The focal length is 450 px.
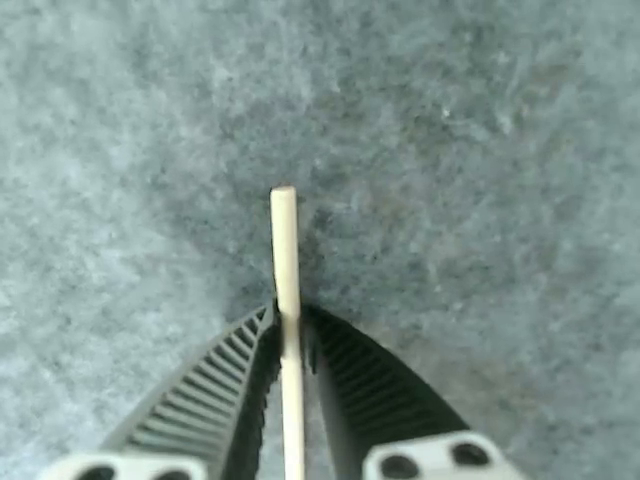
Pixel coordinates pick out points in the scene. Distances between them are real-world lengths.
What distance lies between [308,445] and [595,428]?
0.086 metres

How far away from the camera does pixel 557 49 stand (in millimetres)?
98

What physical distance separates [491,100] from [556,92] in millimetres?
15

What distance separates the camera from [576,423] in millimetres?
134

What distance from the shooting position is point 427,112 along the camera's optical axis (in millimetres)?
102

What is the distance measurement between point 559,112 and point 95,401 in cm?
14.1

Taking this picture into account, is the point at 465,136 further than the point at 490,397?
No

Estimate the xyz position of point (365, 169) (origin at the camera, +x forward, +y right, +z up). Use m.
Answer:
(0.106, 0.011, 0.017)

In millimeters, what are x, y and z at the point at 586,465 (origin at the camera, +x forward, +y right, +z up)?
(140, 84, -70)

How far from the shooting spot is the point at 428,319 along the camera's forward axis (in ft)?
0.396

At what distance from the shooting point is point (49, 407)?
0.128m

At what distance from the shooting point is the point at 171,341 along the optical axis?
0.398ft

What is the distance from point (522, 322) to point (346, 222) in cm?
5.6

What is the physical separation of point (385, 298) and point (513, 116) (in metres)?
0.053

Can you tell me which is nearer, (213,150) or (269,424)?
(213,150)

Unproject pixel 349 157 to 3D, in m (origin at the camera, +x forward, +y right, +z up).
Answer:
(0.105, 0.007, 0.020)

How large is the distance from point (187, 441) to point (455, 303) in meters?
0.074

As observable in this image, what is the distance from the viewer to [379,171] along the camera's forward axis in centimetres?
10.7

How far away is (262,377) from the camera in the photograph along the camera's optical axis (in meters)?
0.103

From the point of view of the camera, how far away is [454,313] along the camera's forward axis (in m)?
0.120
